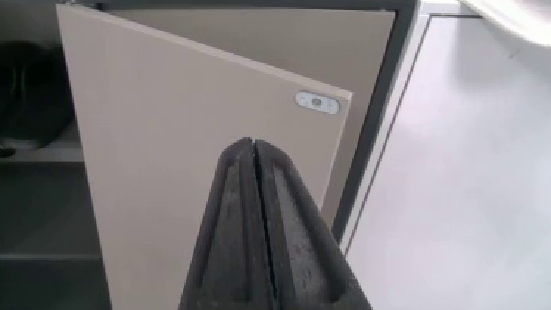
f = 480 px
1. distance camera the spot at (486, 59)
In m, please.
Depth: 0.355 m.
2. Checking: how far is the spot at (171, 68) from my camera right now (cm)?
It's about 26.8 cm away.
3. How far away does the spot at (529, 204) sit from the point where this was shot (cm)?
It's about 47.3 cm away.
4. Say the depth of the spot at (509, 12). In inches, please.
12.0 in from the camera.
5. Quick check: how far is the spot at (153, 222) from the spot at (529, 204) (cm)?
34.5 cm
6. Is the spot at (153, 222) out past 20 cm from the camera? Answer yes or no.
Yes.
